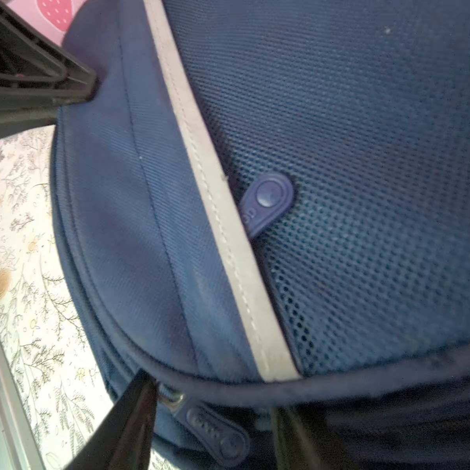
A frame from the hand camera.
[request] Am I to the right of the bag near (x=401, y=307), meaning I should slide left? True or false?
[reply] False.
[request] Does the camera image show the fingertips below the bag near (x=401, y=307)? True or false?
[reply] True.
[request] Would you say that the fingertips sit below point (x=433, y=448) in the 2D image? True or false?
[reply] False.
